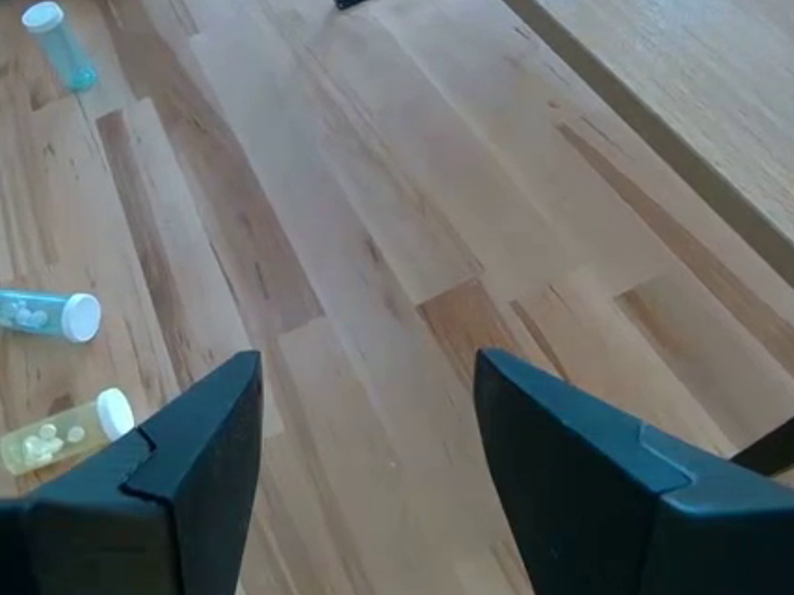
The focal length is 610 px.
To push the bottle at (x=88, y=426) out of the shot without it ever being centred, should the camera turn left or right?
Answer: right
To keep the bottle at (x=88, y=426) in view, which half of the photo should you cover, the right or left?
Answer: right
